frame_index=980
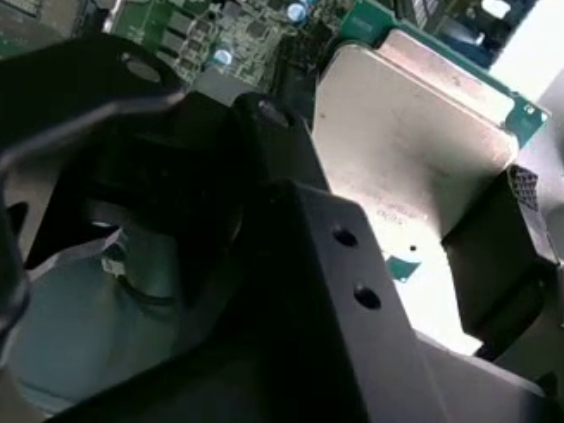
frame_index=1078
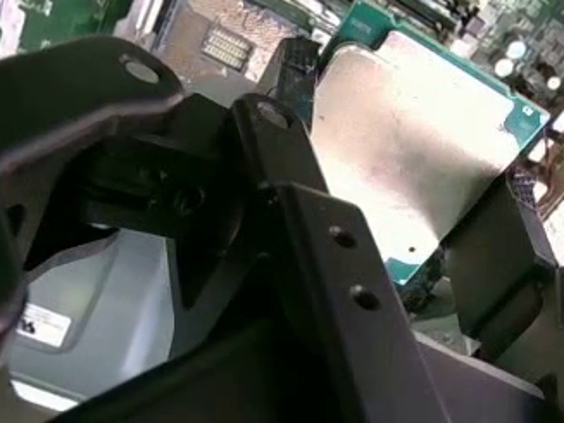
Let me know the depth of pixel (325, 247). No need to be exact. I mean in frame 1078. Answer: approximately 3 inches
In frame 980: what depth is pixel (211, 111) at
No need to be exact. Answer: approximately 5 inches
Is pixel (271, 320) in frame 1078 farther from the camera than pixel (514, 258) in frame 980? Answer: no
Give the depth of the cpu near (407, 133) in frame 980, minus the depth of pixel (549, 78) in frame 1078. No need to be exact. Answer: -7 inches
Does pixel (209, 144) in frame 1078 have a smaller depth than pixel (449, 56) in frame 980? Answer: yes
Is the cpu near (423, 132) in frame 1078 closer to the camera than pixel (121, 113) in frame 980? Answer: no
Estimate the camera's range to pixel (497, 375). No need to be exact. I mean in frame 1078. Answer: approximately 4 inches
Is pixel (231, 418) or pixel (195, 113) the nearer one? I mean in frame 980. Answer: pixel (231, 418)
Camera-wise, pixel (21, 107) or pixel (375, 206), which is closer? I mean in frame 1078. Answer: pixel (21, 107)
